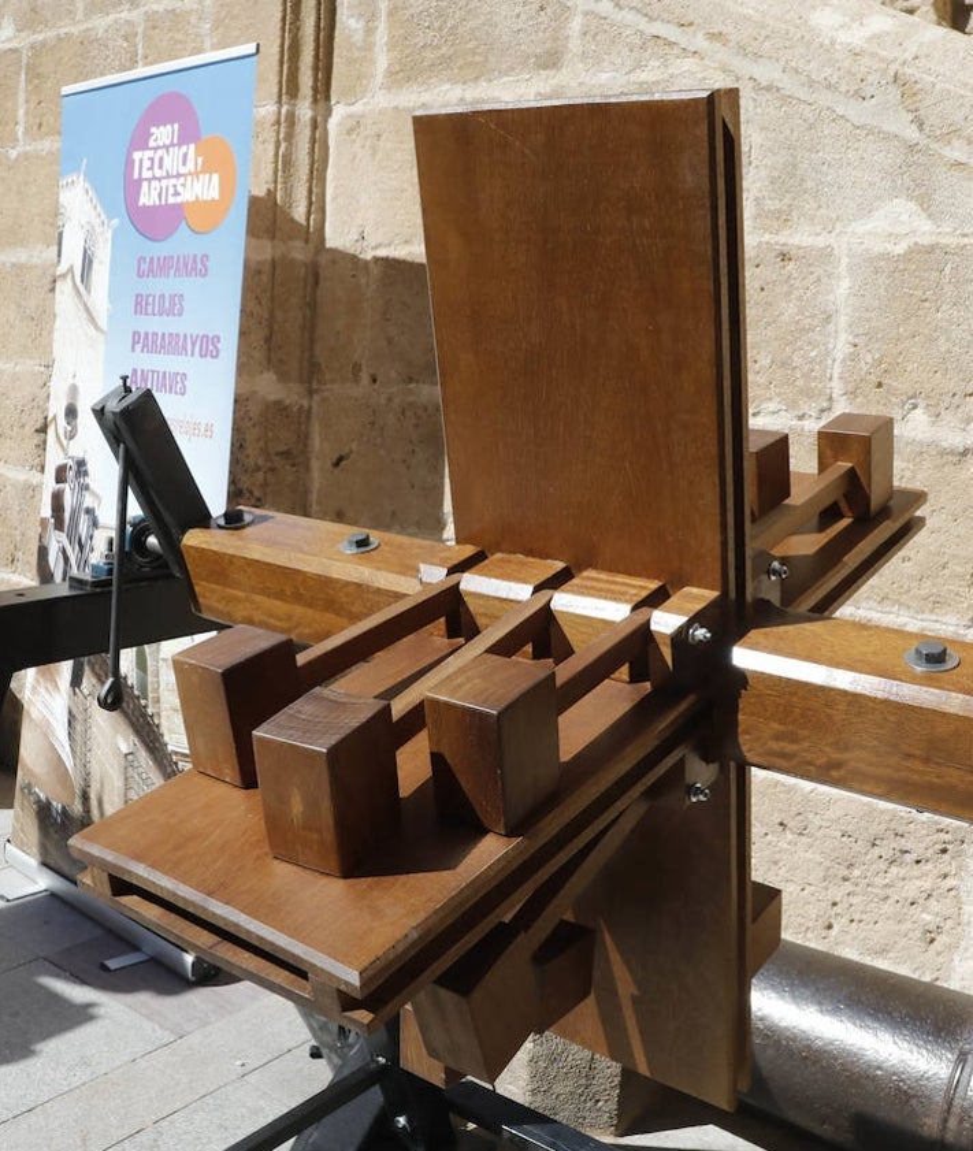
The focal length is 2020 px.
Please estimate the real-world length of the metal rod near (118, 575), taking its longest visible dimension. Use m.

Roughly 0.31m at its longest.

